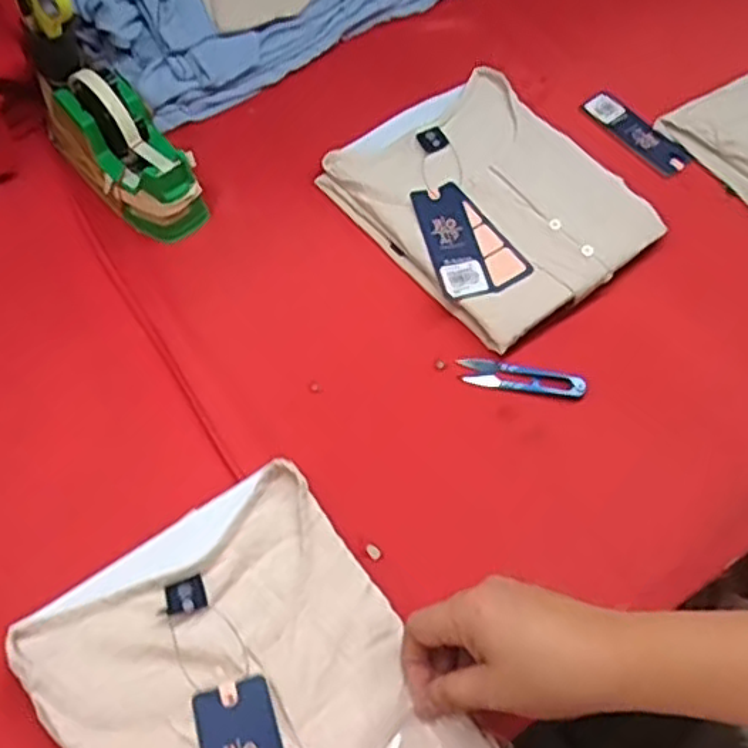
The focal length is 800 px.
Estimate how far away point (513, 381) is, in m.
0.652
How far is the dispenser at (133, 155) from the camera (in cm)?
68.3
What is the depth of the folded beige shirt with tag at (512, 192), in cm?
73.1
